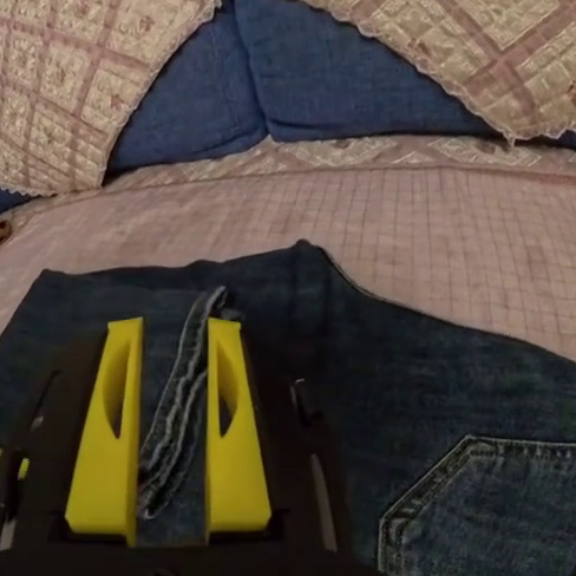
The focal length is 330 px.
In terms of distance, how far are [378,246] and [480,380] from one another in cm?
22.9

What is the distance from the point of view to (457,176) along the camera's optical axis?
1.772 feet

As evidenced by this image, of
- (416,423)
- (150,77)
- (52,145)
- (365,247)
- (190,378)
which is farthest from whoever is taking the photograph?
(52,145)

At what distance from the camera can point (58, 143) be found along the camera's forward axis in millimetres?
768

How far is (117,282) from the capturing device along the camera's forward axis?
0.52 m

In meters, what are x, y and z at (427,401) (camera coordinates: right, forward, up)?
(0.145, 0.313, -0.107)

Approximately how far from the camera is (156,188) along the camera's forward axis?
2.471 ft

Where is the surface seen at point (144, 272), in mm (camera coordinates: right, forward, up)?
(-231, 505, 30)

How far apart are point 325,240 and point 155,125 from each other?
0.53 metres

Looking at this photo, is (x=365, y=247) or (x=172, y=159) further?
(x=172, y=159)

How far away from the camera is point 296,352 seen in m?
0.37

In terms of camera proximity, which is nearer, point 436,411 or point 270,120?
point 436,411

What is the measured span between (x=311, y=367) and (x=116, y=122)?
753mm

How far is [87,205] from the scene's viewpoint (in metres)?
0.80

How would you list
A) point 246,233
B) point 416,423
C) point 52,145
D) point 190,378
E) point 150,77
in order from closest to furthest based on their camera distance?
1. point 416,423
2. point 190,378
3. point 246,233
4. point 150,77
5. point 52,145

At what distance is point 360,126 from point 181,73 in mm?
411

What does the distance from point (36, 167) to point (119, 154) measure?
368 mm

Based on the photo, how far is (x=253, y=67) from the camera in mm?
672

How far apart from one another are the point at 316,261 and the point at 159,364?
242 millimetres

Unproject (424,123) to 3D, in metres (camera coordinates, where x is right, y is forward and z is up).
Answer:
(0.280, 0.598, 0.314)

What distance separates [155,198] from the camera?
0.71 metres

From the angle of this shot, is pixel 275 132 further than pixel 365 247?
Yes

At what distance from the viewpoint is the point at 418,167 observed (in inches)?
22.68
